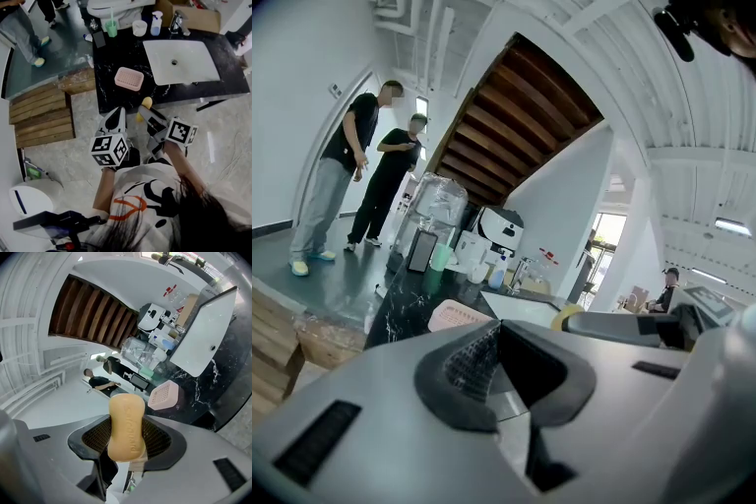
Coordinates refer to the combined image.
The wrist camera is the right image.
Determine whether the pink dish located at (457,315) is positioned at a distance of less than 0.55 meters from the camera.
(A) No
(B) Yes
(B)
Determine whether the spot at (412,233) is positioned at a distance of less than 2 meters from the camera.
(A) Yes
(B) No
(A)
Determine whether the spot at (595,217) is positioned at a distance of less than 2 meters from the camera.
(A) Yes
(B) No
(A)
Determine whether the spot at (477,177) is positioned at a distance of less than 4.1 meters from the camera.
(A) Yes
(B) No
(A)
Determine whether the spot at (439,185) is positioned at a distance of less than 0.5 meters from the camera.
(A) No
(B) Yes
(A)
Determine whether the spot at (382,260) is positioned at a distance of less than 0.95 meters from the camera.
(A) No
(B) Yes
(A)
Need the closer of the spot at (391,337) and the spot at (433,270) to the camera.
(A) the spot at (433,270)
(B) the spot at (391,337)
(B)
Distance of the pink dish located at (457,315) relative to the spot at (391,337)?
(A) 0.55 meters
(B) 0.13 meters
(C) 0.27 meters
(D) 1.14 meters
(B)
